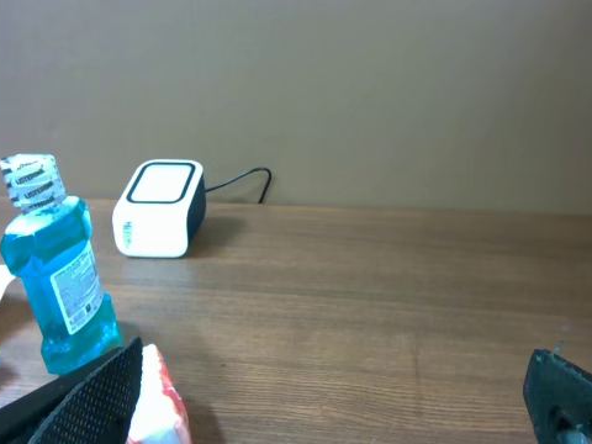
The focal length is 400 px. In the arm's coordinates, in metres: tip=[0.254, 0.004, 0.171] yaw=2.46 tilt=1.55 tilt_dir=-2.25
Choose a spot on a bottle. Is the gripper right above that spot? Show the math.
Bottle: pixel (45, 246)
Spot straight below the gripper: below the picture
Gap right in the picture ≈ -0.199 m
Gap up in the picture ≈ 0.167 m
Picture right, in the arm's axes = (cos(yaw), sin(yaw)) = (cos(2.46), sin(2.46)) = (-0.777, 0.630)
Picture up, in the arm's axes = (-sin(yaw), cos(yaw)) = (-0.630, -0.777)
Move = gap right × picture right + gap up × picture up = -0.199 × (-0.777, 0.630) + 0.167 × (-0.630, -0.777) = (0.049, -0.255) m
Goal = tip + move = (0.254, 0.004) + (0.049, -0.255) = (0.303, -0.251) m
Length of the move = √(0.049² + (-0.255)²) = 0.260 m
Lined up (within 0.02 m)? 0.260 ≥ 0.02, so no
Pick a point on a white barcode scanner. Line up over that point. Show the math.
White barcode scanner: pixel (159, 209)
Spot straight below the gripper: below the picture
Gap right in the picture ≈ -0.205 m
Gap up in the picture ≈ 0.359 m
Picture right, in the arm's axes = (cos(yaw), sin(yaw)) = (cos(2.46), sin(2.46)) = (-0.777, 0.630)
Picture up, in the arm's axes = (-sin(yaw), cos(yaw)) = (-0.630, -0.777)
Move = gap right × picture right + gap up × picture up = -0.205 × (-0.777, 0.630) + 0.359 × (-0.630, -0.777) = (-0.067, -0.408) m
Goal = tip + move = (0.254, 0.004) + (-0.067, -0.408) = (0.187, -0.404) m
Length of the move = √((-0.067)² + (-0.408)²) = 0.413 m
Lined up before the move (within 0.02 m)? 0.413 ≥ 0.02, so no
